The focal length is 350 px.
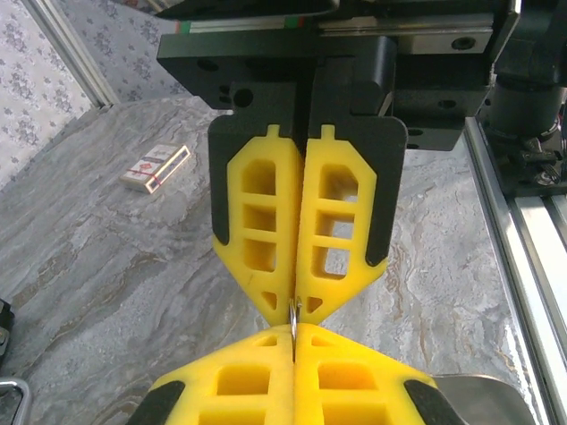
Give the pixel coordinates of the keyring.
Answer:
[291,313]

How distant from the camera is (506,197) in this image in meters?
0.333

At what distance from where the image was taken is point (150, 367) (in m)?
0.301

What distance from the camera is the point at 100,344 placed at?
1.081 ft

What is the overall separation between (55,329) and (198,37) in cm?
36.9

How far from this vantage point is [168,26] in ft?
2.231

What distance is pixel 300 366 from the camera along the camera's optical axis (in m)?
0.069

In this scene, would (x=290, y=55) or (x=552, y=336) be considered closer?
(x=290, y=55)

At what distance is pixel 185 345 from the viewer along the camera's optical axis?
307 millimetres

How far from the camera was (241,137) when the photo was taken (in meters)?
0.101

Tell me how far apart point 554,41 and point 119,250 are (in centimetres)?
47.0

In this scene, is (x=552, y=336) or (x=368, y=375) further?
(x=552, y=336)

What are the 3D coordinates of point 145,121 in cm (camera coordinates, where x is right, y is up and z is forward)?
(-25.4, 16.7, 64.5)

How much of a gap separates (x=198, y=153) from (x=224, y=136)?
1.440 ft

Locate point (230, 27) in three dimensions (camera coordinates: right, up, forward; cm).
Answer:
(-1.5, 5.4, 10.1)

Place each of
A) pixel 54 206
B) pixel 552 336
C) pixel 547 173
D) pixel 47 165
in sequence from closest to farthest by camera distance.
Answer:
pixel 552 336
pixel 547 173
pixel 54 206
pixel 47 165

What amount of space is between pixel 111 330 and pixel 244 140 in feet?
1.030

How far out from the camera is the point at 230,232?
108 mm
